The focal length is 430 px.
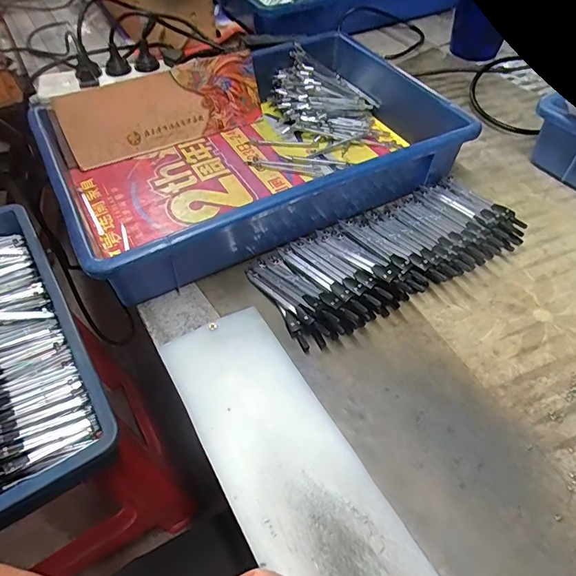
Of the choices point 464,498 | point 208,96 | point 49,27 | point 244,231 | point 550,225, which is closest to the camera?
point 464,498

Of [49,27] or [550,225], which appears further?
[49,27]

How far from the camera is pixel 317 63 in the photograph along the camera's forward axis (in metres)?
0.57

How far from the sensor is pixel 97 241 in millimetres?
450

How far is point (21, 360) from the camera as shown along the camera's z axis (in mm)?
516

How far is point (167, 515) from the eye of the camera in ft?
2.48

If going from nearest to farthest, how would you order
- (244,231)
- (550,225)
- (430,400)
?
(430,400), (244,231), (550,225)

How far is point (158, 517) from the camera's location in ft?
2.45

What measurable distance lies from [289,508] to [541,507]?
6.93 inches

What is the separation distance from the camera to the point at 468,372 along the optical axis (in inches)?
14.48

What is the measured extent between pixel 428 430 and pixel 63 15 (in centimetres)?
81.2

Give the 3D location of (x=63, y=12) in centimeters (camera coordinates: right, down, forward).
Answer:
(-36.4, -44.7, 70.5)

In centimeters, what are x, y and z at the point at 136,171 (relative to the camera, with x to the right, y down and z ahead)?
(-18.0, -13.9, 51.5)

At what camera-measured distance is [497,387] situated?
1.177 ft

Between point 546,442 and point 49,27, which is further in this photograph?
point 49,27

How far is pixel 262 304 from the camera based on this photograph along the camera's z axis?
1.335 ft

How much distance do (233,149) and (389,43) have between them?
1.255ft

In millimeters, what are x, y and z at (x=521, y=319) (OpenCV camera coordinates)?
(215, 29, 399)

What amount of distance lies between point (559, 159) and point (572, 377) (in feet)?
0.85

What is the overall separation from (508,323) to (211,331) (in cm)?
27.0

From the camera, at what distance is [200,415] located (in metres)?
0.33

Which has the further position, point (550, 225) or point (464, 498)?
point (550, 225)

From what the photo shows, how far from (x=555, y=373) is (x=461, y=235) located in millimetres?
147
